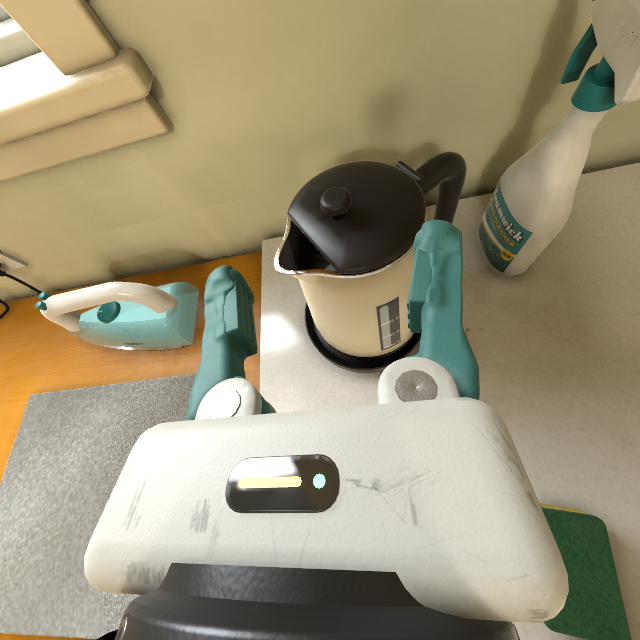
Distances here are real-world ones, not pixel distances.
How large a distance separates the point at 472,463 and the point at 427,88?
0.42 metres

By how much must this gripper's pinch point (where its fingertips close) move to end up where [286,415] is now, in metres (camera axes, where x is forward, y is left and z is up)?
(-0.068, 0.009, -0.043)

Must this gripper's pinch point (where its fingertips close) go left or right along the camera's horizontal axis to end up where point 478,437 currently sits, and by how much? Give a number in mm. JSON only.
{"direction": "right", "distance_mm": 21}

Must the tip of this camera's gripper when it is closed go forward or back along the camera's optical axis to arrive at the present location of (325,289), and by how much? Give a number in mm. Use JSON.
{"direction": "forward", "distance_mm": 122}

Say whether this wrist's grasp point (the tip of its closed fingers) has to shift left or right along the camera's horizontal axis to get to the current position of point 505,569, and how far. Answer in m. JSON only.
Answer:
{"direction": "right", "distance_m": 0.019}

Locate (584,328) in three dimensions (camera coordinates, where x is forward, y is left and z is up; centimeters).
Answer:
(35.5, -34.3, -1.1)

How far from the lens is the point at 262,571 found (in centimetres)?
3.4

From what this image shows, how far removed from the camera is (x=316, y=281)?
236 mm

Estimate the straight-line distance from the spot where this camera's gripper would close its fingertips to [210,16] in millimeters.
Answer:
312

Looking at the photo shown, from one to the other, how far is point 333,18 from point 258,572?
396 mm

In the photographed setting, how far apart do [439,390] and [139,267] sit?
0.70m

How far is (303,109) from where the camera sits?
0.34m

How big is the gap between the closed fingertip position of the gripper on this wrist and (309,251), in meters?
0.22

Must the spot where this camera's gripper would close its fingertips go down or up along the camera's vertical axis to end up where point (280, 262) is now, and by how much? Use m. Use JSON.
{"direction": "up", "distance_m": 0.025}

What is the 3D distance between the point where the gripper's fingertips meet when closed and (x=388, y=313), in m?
0.17

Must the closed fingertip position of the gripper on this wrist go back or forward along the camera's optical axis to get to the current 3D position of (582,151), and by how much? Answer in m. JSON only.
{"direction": "forward", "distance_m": 0.137}

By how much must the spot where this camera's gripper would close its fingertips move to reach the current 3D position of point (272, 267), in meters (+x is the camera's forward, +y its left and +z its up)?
(0.378, 0.089, 0.071)

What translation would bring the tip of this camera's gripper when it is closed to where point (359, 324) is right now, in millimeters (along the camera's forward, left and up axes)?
(165, -39, -29)

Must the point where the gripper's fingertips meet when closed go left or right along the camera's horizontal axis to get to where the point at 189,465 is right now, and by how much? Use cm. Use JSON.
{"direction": "left", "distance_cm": 2.6}

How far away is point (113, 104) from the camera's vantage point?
288mm
